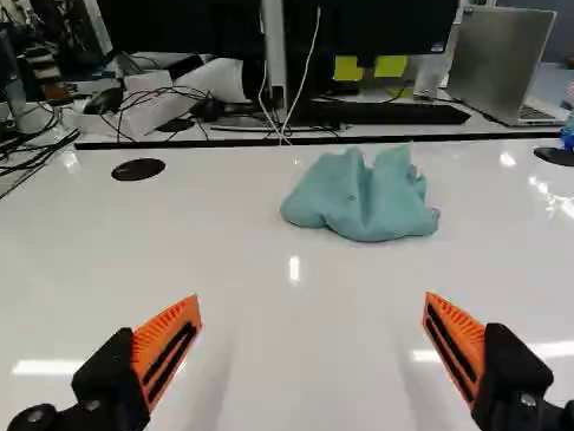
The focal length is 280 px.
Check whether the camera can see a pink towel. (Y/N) N.
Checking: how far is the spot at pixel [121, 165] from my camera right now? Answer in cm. 53.5
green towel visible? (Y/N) Y.
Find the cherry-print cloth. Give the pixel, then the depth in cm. Not visible.
